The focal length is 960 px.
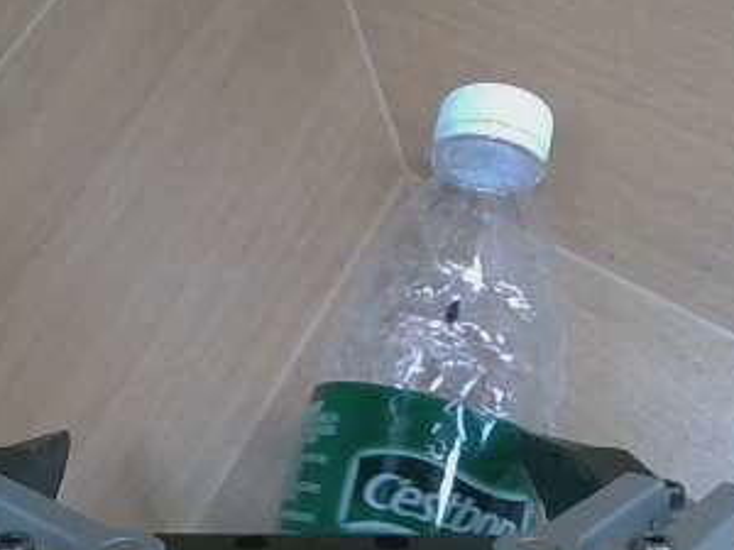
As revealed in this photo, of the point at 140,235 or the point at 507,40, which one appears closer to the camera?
the point at 140,235

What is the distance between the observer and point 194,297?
0.291 m

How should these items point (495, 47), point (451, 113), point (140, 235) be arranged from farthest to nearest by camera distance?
point (495, 47) > point (140, 235) > point (451, 113)

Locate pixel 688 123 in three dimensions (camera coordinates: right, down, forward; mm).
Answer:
(101, -49, 317)

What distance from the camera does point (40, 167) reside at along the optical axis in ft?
0.994

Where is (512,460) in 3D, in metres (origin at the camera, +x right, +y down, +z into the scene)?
(0.030, 0.040, 0.212)

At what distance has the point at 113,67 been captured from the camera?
0.316 meters

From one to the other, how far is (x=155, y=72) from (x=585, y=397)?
0.563 ft

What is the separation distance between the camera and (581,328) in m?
0.293

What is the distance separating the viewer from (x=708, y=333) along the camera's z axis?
0.293 metres

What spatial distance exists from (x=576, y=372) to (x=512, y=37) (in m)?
0.114

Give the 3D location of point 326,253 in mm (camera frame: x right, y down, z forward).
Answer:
(-13, -7, 297)

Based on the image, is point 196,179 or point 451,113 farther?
point 196,179

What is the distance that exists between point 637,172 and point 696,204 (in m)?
0.020

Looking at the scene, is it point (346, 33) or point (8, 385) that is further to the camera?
point (346, 33)

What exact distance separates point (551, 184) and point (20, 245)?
16.8 centimetres

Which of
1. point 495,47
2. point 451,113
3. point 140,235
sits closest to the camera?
point 451,113

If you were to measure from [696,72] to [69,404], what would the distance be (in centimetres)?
22.5

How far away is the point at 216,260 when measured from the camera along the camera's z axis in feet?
0.968

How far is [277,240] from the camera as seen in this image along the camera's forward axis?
11.74 inches

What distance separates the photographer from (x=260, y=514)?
10.87 inches

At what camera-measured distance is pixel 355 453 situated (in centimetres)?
20.9
